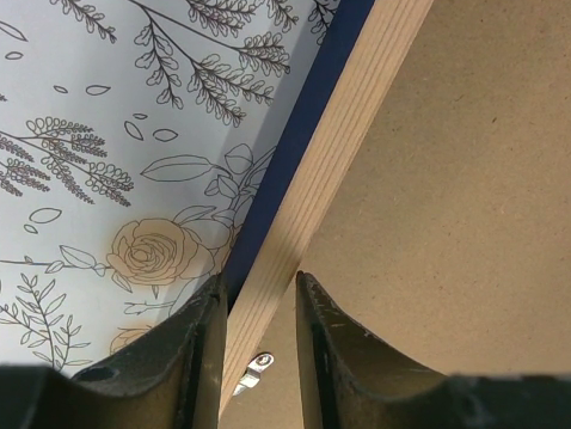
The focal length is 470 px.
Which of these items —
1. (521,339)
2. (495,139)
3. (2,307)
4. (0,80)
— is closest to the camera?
(0,80)

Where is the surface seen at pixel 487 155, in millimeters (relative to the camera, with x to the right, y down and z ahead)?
(71, -21, 167)

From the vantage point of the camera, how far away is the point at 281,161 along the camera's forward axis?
14.1 centimetres

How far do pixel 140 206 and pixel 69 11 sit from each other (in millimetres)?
55

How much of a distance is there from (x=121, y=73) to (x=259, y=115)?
40mm

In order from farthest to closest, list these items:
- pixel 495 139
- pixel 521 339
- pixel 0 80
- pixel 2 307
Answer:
pixel 521 339, pixel 495 139, pixel 2 307, pixel 0 80

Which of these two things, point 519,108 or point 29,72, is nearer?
point 29,72

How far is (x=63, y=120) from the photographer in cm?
12.2

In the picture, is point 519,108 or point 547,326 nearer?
point 519,108

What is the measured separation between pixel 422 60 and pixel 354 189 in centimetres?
4.4

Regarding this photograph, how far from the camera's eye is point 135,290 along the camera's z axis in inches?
6.09

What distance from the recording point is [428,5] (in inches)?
4.78

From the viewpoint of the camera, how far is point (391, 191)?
0.161m

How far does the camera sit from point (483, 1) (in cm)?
14.0

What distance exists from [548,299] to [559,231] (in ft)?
0.139

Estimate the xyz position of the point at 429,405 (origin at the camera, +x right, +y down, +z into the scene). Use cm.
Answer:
(1.2, 1.6, 3.8)

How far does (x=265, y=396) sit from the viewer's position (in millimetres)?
191

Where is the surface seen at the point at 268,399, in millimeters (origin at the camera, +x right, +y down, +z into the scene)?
(-7, 77, 192)

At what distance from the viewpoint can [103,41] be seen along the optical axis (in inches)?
4.55

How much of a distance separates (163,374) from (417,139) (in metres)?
0.115

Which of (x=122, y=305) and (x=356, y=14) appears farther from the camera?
(x=122, y=305)

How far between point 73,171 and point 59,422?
0.350 ft

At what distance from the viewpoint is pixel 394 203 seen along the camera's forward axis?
0.537 feet
